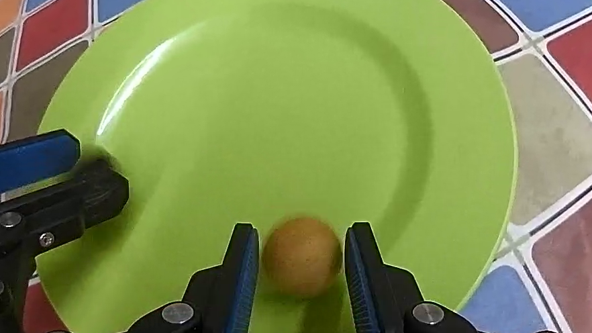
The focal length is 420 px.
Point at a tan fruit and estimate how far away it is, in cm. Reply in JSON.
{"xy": [302, 258], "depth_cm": 12.5}
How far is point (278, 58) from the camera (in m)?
0.20
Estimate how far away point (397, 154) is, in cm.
16.3
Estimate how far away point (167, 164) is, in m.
0.18
